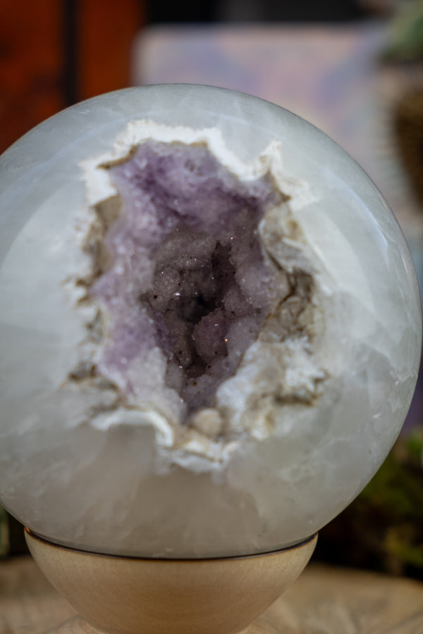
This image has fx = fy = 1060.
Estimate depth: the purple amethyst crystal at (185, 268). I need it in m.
0.201 m from the camera.
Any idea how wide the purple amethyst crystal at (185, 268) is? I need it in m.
0.032 m
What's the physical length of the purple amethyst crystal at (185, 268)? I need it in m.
around 0.050 m
